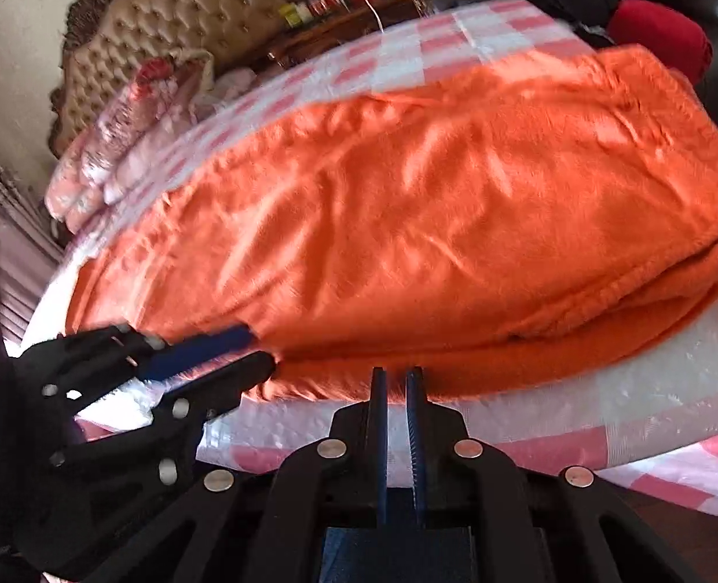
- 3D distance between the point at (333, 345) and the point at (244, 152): 23.3 centimetres.
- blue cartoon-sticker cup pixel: Not visible.
